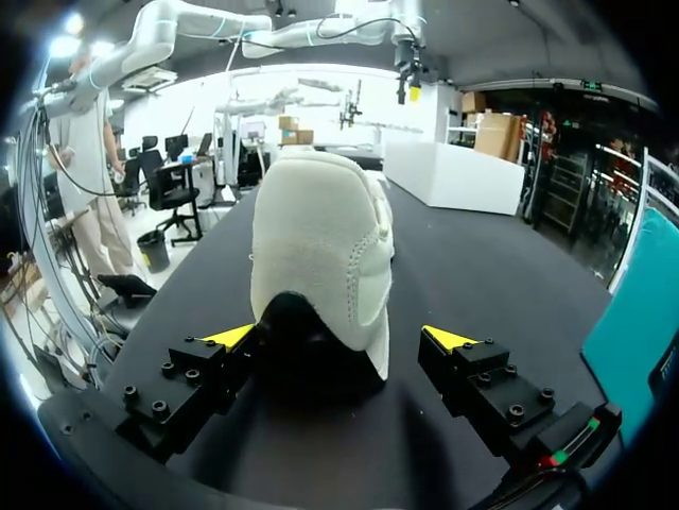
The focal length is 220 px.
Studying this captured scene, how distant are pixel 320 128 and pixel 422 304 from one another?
173.16 inches

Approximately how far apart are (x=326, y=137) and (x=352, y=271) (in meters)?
4.432

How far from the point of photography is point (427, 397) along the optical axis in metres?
0.107

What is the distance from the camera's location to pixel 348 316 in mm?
93

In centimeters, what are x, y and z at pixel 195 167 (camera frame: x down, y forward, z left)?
(-93.6, 201.3, 163.0)

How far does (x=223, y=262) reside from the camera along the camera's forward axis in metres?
0.226

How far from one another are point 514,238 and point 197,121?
5382 millimetres

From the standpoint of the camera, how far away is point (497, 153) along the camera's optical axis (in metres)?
2.463

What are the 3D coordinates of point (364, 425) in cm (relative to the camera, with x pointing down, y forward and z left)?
(9.4, 9.4, -1.3)

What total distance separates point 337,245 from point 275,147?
454.9 centimetres

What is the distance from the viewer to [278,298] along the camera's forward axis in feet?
0.314

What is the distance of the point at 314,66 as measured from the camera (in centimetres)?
343.4

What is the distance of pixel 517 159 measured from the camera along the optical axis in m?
2.324

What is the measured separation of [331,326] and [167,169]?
204.1cm

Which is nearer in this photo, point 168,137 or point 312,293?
point 312,293

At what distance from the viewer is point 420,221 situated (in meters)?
0.373

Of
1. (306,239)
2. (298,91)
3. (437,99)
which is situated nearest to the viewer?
(306,239)

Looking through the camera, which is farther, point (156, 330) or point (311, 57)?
point (311, 57)

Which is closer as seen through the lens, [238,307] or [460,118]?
[238,307]

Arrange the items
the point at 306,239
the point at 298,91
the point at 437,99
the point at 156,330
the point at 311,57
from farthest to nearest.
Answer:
1. the point at 437,99
2. the point at 311,57
3. the point at 298,91
4. the point at 156,330
5. the point at 306,239

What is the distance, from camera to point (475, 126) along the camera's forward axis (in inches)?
130.18

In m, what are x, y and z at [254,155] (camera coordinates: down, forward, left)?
(-1.816, 3.799, 1.662)

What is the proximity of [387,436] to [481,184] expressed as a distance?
530 mm
